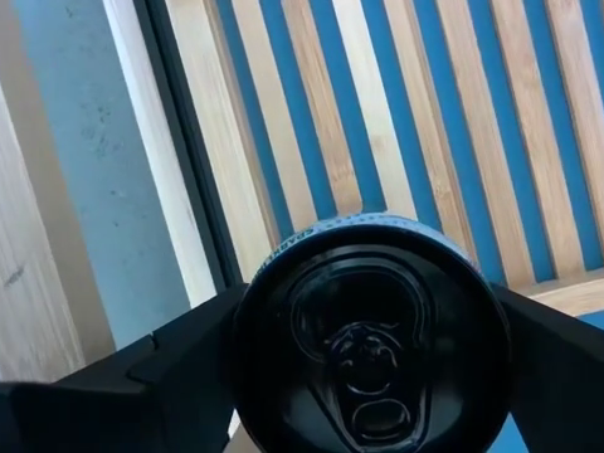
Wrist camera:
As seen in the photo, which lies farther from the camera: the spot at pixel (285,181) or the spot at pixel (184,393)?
The spot at pixel (285,181) is the more distant one.

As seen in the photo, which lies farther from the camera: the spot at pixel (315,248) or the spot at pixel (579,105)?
The spot at pixel (579,105) is the more distant one.

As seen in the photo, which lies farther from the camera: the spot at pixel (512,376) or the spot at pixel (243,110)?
The spot at pixel (243,110) is the more distant one.

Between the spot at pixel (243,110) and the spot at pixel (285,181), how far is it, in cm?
About 4.1 cm apart.

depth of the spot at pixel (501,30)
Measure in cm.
Around 19.3 cm.

